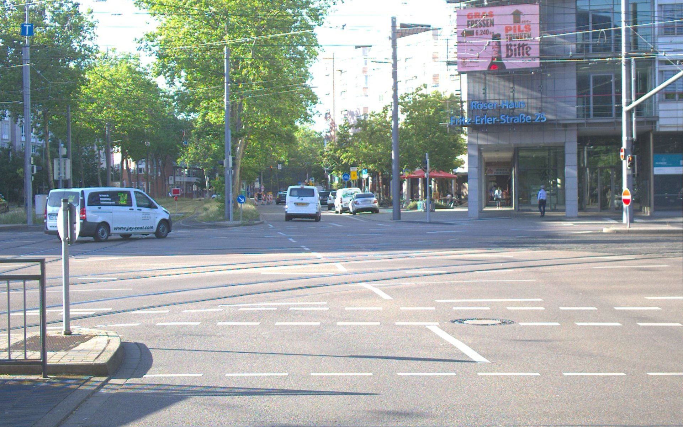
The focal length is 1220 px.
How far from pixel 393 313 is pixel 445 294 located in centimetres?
279

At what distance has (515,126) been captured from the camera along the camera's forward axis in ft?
210

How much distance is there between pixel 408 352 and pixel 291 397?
9.32ft

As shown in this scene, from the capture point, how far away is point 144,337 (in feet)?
42.9

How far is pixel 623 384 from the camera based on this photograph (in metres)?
9.85

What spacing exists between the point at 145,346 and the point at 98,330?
1745 mm

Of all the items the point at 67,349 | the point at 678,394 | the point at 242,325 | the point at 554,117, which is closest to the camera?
the point at 678,394

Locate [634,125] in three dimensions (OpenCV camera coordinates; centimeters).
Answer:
(1505, -425, 6211)

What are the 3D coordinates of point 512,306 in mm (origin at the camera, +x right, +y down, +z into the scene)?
(2330, 1299, 16362)

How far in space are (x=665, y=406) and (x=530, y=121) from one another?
54347mm

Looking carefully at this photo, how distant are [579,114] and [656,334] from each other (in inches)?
1992

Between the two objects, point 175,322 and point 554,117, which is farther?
point 554,117

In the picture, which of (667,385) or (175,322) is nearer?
(667,385)

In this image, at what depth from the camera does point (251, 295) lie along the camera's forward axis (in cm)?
1856

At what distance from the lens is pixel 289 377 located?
33.6ft

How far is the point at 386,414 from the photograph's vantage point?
28.0 feet

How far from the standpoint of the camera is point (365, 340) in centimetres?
1279

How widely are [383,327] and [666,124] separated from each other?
49353 mm

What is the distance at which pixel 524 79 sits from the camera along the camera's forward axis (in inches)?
2482

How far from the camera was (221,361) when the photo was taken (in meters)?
11.2

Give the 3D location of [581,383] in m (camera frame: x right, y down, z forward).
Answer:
(1.97, 1.41, 9.91)

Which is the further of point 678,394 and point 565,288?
point 565,288

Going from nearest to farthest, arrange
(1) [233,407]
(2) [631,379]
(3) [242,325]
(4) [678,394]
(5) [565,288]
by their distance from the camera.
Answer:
(1) [233,407], (4) [678,394], (2) [631,379], (3) [242,325], (5) [565,288]
